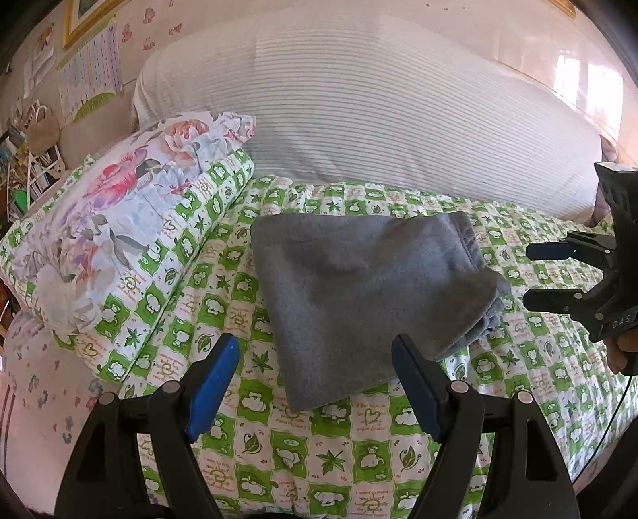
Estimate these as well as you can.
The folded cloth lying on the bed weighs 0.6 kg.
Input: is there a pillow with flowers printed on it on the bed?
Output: Yes, on the left side.
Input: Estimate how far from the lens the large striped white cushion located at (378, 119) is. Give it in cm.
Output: 44.8
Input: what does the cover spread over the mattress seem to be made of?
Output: Printed fabric, maybe cotton.
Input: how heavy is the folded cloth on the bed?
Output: 0.6 kg
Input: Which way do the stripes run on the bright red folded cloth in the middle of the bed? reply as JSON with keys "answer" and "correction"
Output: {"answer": null, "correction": "The folded cloth in the middle of the bed is plain grey, not bright red, and has no stripes."}
